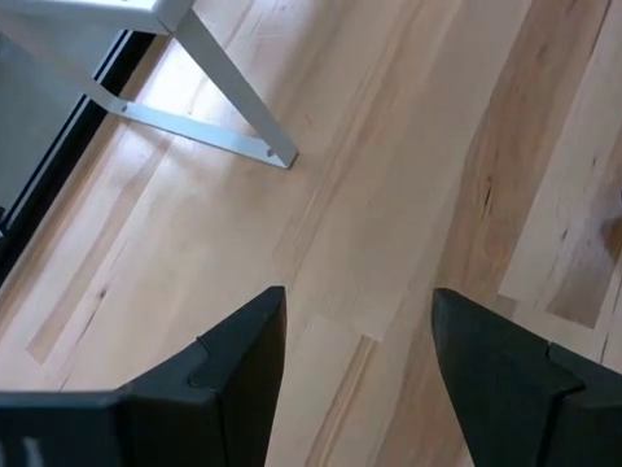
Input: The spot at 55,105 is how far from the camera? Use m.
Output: 2.060 m
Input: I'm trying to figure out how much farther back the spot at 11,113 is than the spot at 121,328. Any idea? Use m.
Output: 1.895 m
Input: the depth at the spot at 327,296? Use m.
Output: 0.246 m
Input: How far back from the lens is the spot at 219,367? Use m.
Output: 0.065 m
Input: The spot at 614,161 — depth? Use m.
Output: 0.210 m
